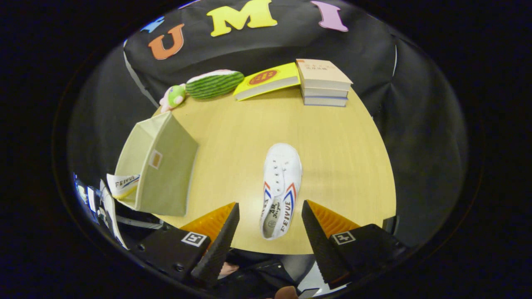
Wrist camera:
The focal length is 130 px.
Question: If you rotated this photo by 180 degrees, would the white shoe be the lower of the two, compared with the yellow book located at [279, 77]?
A) no B) yes
Answer: A) no

Question: For an observer way out past the yellow book and the white shoe, facing the camera, which would be the foreground object, the yellow book or the white shoe?
A) the yellow book B) the white shoe
Answer: A) the yellow book

Question: Suppose a depth sensor's output is colored so far things are bright and near things are dark. Which of the yellow book or the white shoe shows up brighter?
A) the yellow book B) the white shoe
Answer: A) the yellow book

